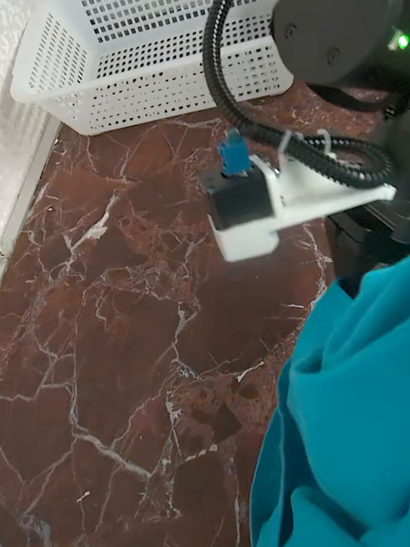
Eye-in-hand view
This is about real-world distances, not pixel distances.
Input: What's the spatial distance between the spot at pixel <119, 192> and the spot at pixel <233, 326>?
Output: approx. 232 mm
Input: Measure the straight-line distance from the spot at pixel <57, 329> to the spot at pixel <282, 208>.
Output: approx. 331 mm
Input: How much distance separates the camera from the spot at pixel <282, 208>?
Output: approx. 248 mm
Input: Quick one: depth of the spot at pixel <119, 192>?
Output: approx. 586 mm
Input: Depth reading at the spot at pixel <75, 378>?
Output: approx. 475 mm
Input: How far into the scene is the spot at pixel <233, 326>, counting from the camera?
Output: approx. 460 mm
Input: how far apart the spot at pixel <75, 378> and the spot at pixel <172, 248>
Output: approx. 161 mm
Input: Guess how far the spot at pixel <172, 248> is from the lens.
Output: approx. 523 mm
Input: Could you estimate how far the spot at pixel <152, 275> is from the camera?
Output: approx. 512 mm
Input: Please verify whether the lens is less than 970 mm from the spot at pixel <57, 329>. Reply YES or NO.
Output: YES
